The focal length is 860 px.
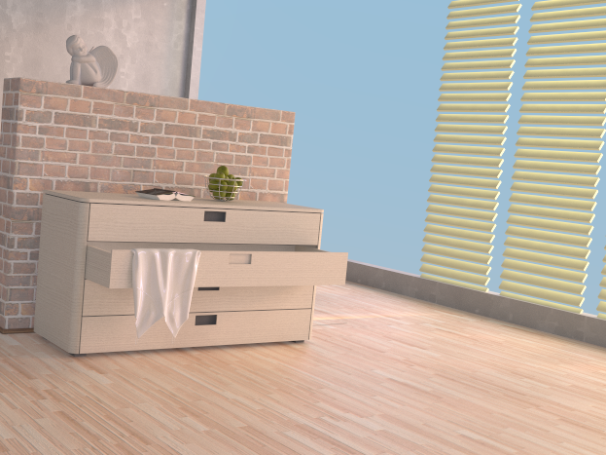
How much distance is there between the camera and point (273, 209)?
3.72 m

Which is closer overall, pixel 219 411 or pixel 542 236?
pixel 219 411

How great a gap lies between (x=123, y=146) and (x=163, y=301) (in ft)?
2.95

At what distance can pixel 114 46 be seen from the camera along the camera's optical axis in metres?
7.54

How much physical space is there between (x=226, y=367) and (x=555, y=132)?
254 cm

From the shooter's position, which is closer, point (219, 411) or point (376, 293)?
point (219, 411)

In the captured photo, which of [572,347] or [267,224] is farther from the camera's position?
[572,347]

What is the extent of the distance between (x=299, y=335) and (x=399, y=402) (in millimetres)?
872

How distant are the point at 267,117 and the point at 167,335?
127 cm

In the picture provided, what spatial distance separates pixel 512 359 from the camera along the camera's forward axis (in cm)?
407

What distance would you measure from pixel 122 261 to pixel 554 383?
187cm

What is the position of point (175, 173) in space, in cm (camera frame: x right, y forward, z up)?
(-58, 391, 24)

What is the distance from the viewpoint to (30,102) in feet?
11.3

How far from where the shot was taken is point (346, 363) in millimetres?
3617

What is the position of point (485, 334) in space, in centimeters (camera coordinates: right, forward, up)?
(96, 462, -56)

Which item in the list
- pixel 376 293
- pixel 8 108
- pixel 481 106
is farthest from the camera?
pixel 376 293

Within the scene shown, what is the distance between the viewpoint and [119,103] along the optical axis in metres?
3.70

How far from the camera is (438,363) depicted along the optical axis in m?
3.80

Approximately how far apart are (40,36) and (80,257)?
4.50m

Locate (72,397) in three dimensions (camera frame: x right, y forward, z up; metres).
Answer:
(-0.75, 2.74, -0.55)

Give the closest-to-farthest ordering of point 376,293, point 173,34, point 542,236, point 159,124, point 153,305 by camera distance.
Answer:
point 153,305
point 159,124
point 542,236
point 376,293
point 173,34

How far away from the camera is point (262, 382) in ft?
10.4

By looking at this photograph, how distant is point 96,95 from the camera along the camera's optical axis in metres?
3.63
